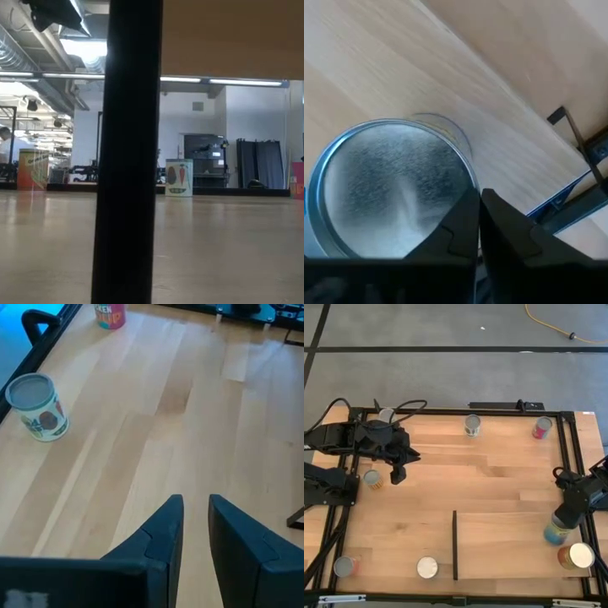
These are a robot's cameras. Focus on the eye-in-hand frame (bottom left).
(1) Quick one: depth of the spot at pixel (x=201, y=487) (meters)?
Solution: The spot at pixel (x=201, y=487) sits about 0.404 m away.
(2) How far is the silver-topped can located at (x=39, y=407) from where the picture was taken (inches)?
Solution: The silver-topped can located at (x=39, y=407) sits about 15.2 in away.
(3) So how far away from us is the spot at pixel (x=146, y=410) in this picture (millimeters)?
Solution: Roughly 479 mm from the viewpoint.
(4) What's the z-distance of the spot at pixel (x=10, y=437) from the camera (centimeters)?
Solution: 45.4 cm.
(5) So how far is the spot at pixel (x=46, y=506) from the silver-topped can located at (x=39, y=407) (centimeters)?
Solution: Close to 13.8 cm.
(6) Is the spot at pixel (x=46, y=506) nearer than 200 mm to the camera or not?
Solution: No
